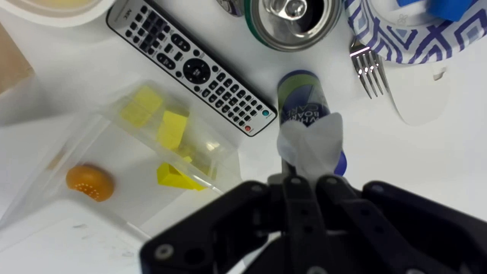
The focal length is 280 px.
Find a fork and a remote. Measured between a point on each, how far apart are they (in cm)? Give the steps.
Fork: at (366, 66), depth ≈ 29.8 cm
Remote: at (194, 68), depth ≈ 29.6 cm
Offset across the image ≈ 18.3 cm
Depth offset = 29.8 − 29.6 = 0.2 cm
Straight-line distance = √(offset across the image² + depth offset²) = √(18.3² + 0.2²) = 18.3 cm
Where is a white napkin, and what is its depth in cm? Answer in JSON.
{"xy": [316, 146], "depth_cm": 15.6}
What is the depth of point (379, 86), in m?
0.302
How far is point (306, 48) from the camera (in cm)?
18.3
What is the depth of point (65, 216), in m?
0.290
